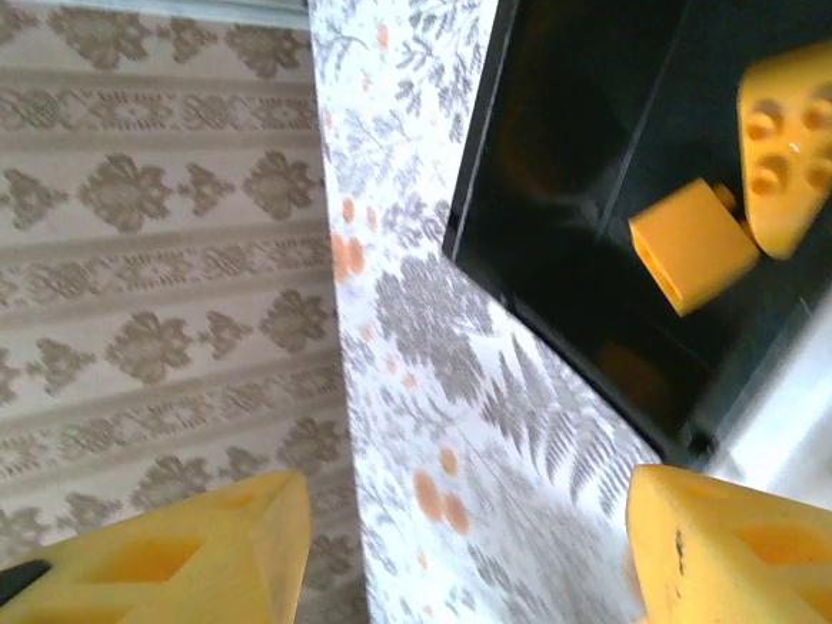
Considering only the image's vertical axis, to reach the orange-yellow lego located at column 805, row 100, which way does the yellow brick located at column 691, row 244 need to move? Up
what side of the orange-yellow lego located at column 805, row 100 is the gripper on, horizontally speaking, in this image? Left
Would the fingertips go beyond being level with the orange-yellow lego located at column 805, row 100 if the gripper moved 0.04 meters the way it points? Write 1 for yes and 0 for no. 0
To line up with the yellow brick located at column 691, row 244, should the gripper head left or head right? Right
